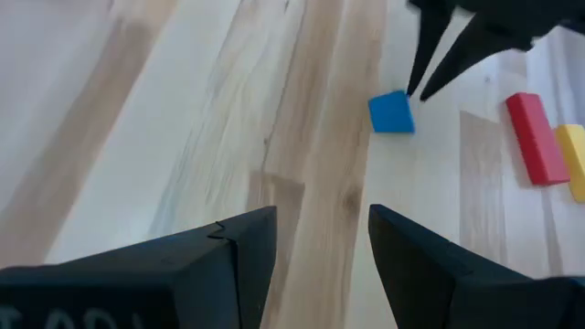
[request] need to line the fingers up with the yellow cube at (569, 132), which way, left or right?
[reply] right
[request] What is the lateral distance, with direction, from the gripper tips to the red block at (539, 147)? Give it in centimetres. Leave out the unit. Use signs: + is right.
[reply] 21.4
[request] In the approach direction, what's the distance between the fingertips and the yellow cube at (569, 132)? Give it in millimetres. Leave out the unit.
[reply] 187
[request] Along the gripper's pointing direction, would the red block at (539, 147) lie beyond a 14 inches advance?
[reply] no
